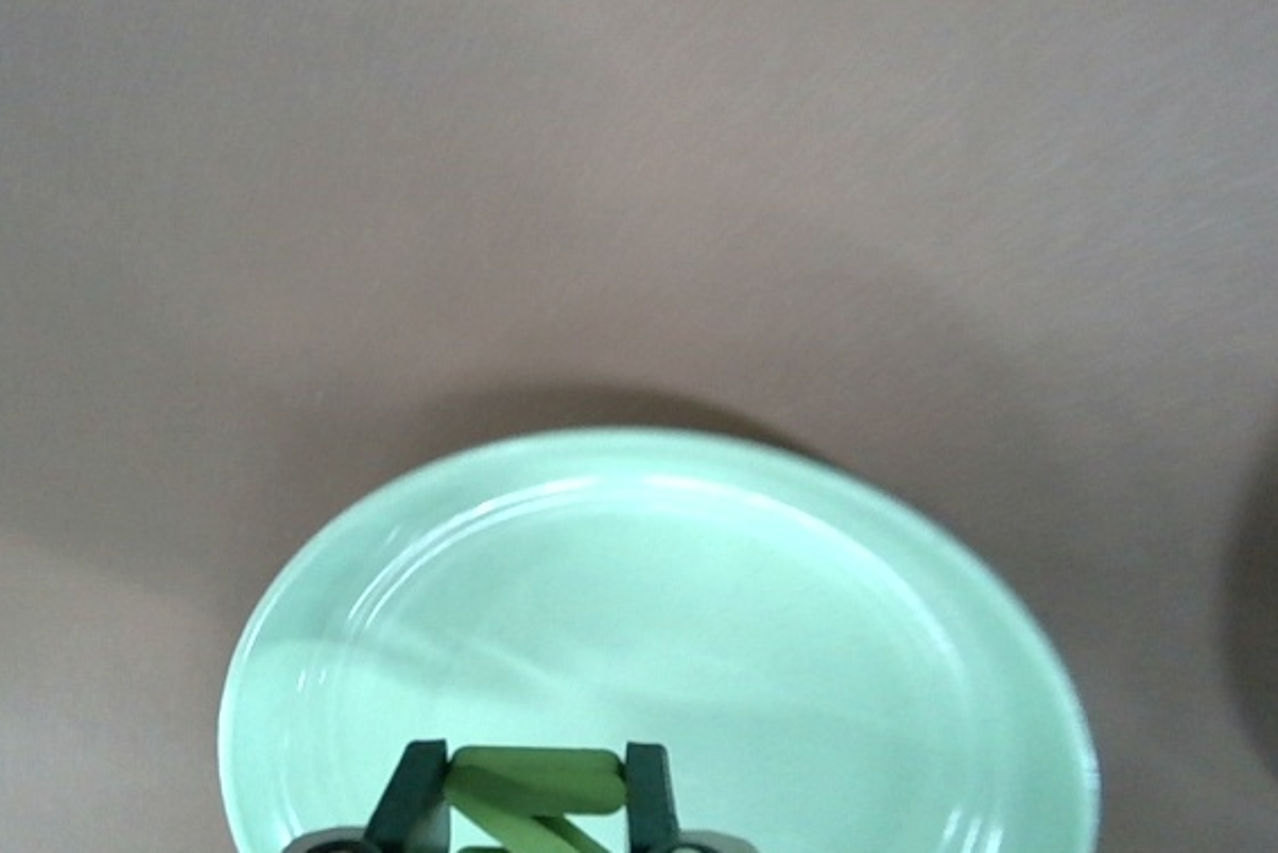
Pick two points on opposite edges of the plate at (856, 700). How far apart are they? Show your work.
Real span ≈ 17.4 cm
Edges: (247, 625), (1086, 733)
Span in pixels = √((1086 - 247)² + (733 - 625)²) = 846 px
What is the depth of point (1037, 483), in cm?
18.3
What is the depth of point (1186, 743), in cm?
20.2
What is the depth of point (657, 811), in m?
0.135
